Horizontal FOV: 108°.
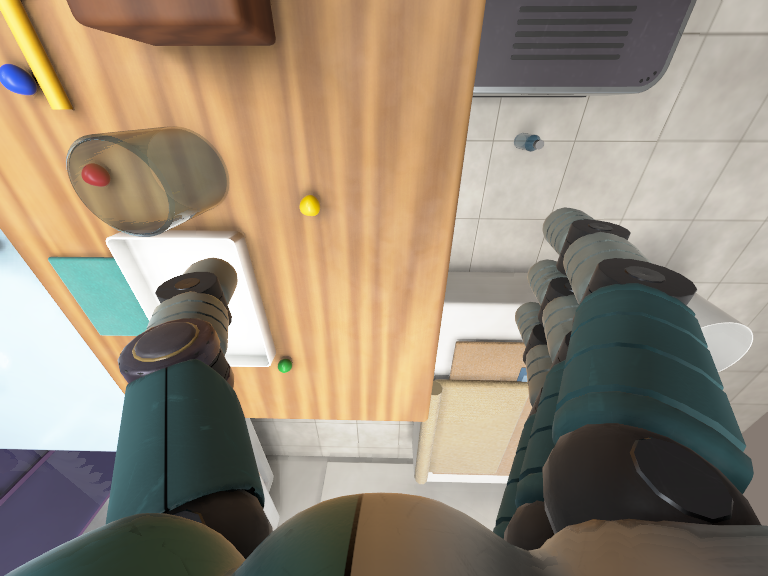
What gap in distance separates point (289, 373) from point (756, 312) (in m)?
2.26

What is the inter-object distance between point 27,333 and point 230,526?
70.2 centimetres

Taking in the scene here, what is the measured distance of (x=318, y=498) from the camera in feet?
6.59

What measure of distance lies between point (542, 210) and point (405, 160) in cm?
109.7

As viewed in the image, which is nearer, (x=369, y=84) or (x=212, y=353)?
(x=212, y=353)

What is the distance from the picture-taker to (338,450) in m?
2.21

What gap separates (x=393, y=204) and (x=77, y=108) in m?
0.35

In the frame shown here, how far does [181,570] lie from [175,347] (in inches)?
3.47

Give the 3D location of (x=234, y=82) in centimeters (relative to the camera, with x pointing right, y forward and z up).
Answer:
(-14.9, 28.0, 20.4)

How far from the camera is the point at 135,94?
28.7 centimetres

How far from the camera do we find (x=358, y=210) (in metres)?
0.34

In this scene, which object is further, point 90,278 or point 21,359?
point 21,359

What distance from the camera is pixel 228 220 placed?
0.36 metres

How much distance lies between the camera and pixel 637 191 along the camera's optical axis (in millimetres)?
1136

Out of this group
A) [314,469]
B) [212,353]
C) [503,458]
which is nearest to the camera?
[212,353]

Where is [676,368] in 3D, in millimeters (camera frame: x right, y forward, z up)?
(66, 63, -18)

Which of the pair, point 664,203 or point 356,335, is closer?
point 356,335

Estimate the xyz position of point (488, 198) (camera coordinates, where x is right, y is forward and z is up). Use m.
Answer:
(0.432, 1.163, 0.370)

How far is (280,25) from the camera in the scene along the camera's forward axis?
0.26 metres

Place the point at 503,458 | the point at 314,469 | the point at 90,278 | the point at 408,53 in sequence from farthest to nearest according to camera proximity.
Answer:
the point at 314,469 > the point at 503,458 > the point at 90,278 > the point at 408,53

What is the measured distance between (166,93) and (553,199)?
1279 mm

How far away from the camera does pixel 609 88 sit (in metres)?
0.74

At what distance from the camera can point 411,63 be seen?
0.27 m
